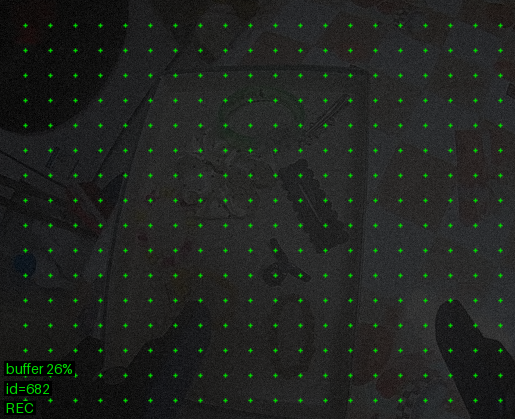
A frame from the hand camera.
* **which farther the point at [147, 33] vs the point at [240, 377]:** point at [147, 33]
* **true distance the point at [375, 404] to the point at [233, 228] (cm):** 18.7
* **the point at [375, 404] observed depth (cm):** 22.9
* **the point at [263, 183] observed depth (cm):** 28.1
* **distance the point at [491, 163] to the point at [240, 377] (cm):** 29.2
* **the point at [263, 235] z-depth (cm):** 28.3
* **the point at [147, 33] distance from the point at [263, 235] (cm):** 91.9
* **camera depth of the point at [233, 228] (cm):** 29.0
